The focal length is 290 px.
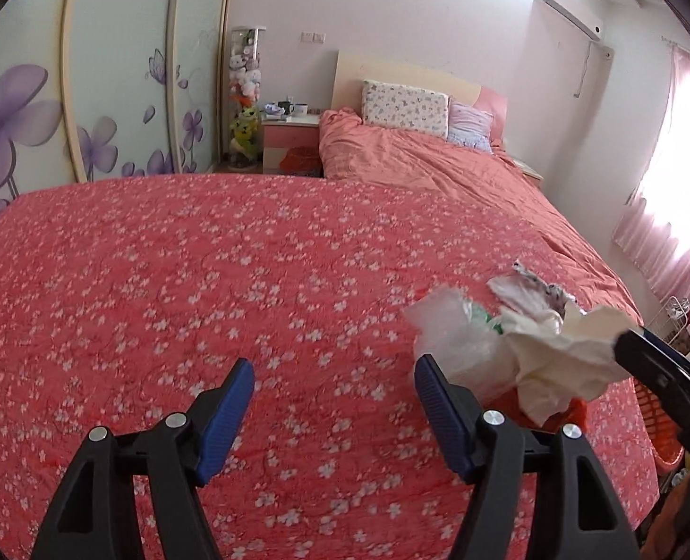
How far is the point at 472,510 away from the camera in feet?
0.139

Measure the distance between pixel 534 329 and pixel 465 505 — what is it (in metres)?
0.131

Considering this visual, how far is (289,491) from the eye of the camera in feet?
0.464

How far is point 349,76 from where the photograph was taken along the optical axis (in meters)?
1.800

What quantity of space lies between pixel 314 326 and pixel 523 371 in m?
0.167

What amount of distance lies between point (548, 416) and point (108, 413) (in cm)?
31.1

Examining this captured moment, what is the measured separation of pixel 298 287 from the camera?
27.3cm

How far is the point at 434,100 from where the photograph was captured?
1848 millimetres

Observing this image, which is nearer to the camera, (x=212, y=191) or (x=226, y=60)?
(x=212, y=191)

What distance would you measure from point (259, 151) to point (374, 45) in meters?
1.264

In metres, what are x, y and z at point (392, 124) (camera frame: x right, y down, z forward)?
(0.347, -1.112, 1.860)

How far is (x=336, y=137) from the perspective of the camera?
1557 millimetres

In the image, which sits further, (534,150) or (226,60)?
(534,150)

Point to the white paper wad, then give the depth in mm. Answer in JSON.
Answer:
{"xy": [569, 362], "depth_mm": 137}

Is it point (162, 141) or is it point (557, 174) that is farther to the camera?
point (557, 174)

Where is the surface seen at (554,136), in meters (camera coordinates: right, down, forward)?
(2.239, -1.543, 2.217)

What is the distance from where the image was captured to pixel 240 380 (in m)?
0.097

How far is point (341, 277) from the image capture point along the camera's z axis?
29.4 cm
